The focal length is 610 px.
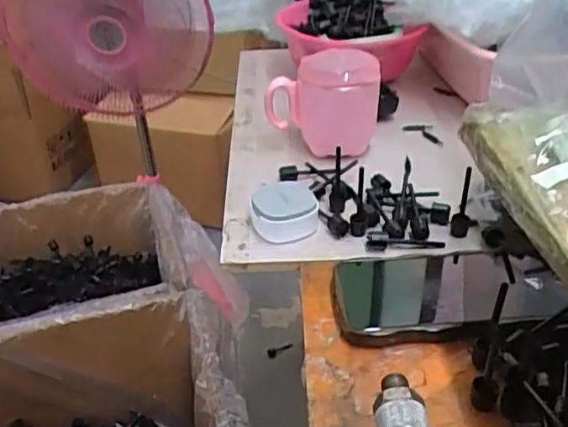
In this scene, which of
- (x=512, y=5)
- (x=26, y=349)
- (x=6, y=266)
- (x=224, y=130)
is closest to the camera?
(x=512, y=5)

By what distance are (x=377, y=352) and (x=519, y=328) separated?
9.3cm

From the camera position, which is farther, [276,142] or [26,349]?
[26,349]

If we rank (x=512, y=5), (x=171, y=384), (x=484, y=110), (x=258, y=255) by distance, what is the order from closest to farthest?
(x=484, y=110) < (x=258, y=255) < (x=512, y=5) < (x=171, y=384)

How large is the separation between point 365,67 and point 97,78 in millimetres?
657

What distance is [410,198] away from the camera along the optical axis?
526 mm

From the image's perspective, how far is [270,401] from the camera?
1.11 m

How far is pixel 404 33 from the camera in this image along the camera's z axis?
2.209ft

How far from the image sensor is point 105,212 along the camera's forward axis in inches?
41.93

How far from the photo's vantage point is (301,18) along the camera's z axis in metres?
0.72

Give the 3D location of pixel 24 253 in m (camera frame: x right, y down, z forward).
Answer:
(-0.461, 0.071, 1.075)

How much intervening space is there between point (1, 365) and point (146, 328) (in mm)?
196

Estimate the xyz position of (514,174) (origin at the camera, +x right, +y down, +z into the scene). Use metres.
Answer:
(0.120, -0.020, 0.315)

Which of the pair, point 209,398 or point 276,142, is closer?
point 276,142

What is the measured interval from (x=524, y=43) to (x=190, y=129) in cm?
112.6

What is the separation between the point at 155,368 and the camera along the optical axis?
0.88 metres

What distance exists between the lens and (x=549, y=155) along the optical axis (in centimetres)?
31.1

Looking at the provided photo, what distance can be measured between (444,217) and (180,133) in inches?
44.22

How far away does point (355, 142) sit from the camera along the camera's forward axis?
1.944ft

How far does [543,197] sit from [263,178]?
0.32 m

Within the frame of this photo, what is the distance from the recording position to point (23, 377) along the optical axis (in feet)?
2.73

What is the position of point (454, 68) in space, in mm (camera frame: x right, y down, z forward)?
(187, -158, 661)

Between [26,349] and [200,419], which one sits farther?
[26,349]
